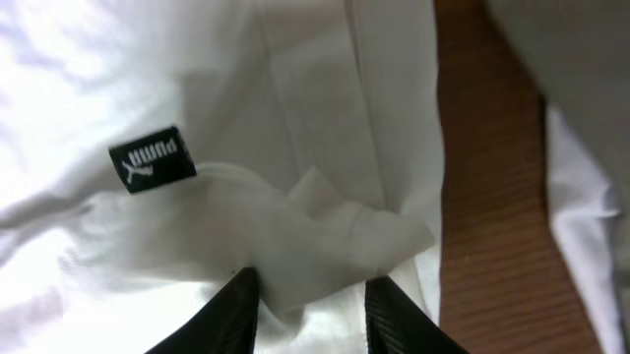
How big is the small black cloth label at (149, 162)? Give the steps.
Actual size: about 2.3 cm
Edge pixels: (118, 173), (186, 150)
Size in the image = sqrt((186 - 118)^2 + (173 - 150)^2) = 72 px
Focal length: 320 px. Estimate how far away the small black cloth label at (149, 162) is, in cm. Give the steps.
Depth = focal length * actual size / size in the image = 320 * 2.3 / 72 = 10.2 cm
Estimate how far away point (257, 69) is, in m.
0.097
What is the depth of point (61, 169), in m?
0.101
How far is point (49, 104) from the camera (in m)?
0.097
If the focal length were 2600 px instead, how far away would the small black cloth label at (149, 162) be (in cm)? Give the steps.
Depth = focal length * actual size / size in the image = 2600 * 2.3 / 72 = 83.1 cm
